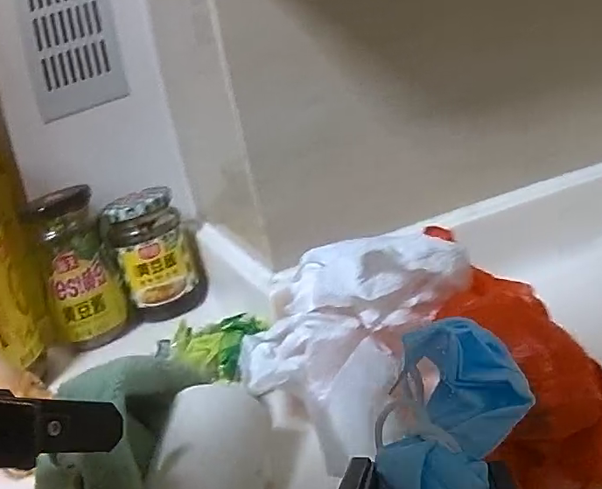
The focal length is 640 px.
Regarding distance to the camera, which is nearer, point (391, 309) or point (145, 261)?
point (391, 309)

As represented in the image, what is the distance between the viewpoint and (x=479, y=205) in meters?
0.438

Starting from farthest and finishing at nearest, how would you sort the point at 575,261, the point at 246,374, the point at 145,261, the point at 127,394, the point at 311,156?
the point at 145,261 > the point at 575,261 > the point at 311,156 > the point at 246,374 > the point at 127,394

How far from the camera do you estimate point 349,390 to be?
0.284m

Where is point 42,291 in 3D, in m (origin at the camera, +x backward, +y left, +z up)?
(-0.513, 0.216, -0.034)

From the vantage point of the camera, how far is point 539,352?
0.244 meters

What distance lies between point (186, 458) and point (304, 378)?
0.242 ft

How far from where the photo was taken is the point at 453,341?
0.144 meters

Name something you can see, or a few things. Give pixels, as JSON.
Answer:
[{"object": "crumpled blue face mask", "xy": [448, 440]}]

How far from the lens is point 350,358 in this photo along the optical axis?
0.987 ft

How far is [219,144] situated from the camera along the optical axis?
428mm

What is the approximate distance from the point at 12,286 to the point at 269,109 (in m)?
0.242

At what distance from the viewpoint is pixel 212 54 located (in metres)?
0.375

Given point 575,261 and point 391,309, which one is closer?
point 391,309

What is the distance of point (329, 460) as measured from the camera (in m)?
0.288

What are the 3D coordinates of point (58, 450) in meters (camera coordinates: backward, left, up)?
(-0.212, 0.088, -0.069)

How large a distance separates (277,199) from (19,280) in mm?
228

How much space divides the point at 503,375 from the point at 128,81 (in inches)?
19.53
